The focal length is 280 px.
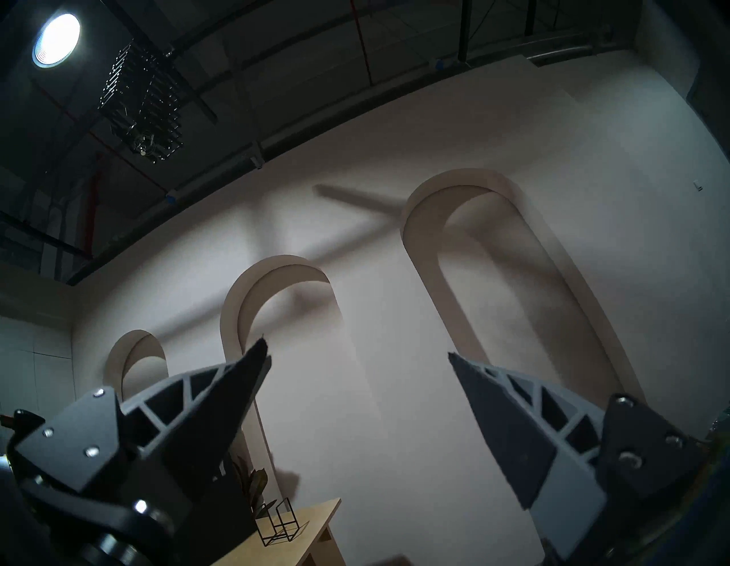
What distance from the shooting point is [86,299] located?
84.94 inches

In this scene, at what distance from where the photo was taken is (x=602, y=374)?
52.54 inches

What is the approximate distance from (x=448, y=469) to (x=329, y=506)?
0.582 meters

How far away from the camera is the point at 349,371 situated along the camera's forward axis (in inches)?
65.19

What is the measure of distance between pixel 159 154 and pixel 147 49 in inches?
24.76

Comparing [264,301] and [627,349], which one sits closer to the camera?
[627,349]

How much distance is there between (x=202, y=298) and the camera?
1838 mm

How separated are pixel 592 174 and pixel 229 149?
4.053 m

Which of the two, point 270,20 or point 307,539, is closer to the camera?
point 307,539

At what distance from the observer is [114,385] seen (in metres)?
1.939

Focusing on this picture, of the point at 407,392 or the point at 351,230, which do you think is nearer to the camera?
the point at 407,392

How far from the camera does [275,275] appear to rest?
1975 mm

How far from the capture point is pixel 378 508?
4.580ft

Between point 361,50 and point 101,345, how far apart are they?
166.84 inches

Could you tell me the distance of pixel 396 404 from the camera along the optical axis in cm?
138.1

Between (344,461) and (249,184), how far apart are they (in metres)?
2.010

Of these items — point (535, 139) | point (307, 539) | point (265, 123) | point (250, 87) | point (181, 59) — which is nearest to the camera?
point (307, 539)

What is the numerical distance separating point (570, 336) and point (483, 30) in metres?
3.373

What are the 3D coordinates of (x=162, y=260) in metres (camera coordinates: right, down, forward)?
(-1.565, -0.175, 2.036)

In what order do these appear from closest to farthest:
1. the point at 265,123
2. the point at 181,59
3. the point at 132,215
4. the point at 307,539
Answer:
the point at 307,539
the point at 181,59
the point at 265,123
the point at 132,215

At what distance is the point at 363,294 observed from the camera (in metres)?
1.594

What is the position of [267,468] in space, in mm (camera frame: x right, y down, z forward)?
(-560, 1101, 1528)

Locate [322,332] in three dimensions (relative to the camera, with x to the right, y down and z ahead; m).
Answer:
(-0.251, 0.316, 1.767)
